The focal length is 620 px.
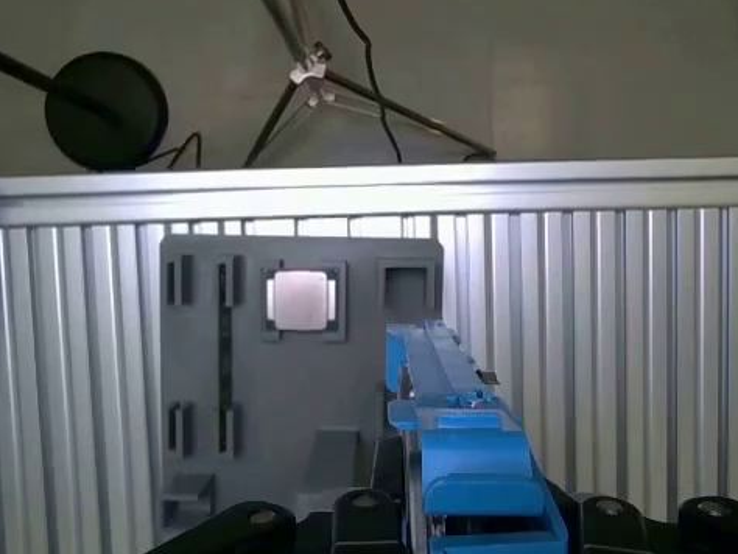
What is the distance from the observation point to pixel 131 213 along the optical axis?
0.458 m

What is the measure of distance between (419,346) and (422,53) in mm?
1172

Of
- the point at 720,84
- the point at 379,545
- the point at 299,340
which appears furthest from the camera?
the point at 720,84

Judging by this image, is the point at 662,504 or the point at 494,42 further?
the point at 494,42

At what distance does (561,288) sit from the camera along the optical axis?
1.501ft

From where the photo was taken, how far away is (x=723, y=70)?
1.244 metres

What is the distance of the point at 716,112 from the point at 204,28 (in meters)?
1.075

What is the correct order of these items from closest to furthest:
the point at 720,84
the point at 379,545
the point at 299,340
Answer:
the point at 379,545 < the point at 299,340 < the point at 720,84

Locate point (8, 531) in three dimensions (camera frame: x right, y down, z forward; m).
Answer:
(-0.271, 0.192, 0.472)

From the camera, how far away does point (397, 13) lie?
1259mm

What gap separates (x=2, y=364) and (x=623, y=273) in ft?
1.541

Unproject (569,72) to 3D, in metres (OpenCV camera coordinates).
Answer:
(0.414, -0.424, 1.254)

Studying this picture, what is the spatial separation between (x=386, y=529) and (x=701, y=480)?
45.6 cm

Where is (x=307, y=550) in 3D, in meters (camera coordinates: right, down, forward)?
(-0.011, 0.048, 0.109)

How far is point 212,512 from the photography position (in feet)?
1.512

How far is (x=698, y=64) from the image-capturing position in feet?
4.087

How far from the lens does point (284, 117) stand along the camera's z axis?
1.251 meters

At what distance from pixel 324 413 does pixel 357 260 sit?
0.115 metres

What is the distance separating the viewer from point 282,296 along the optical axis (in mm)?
439

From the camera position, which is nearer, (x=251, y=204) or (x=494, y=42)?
(x=251, y=204)

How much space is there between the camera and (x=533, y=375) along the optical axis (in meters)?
0.460

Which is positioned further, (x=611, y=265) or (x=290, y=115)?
(x=290, y=115)

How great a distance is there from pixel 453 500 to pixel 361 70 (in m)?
1.248
